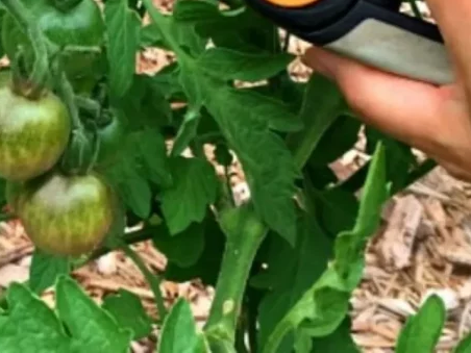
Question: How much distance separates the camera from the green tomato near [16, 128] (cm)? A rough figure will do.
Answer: 57 cm

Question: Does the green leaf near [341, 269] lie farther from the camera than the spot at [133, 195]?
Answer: no

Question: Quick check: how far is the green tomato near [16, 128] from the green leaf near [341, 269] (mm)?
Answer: 106 mm

